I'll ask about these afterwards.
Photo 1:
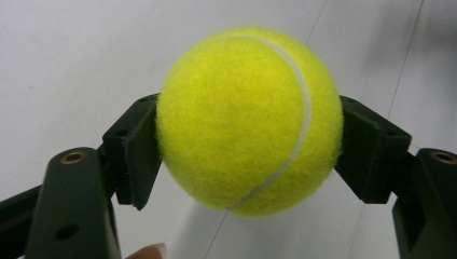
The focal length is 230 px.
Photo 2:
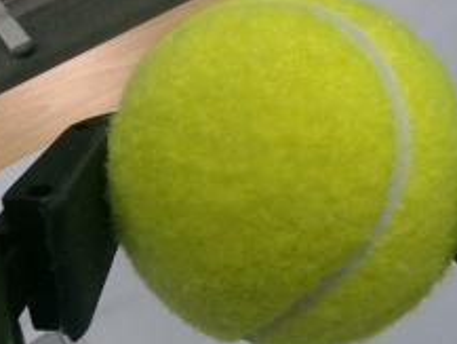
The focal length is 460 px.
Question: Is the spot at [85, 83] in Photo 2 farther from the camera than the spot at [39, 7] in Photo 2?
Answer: no

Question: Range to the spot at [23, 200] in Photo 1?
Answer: 6.4cm

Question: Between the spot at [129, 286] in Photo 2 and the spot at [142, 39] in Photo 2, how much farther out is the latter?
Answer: 17.9cm

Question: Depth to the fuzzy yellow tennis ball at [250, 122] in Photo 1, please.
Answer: 6.0cm

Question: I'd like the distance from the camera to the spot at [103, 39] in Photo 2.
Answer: 156.4cm

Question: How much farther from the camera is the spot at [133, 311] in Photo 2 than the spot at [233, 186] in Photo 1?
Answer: 20.6cm

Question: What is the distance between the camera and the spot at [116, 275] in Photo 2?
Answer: 28.2cm

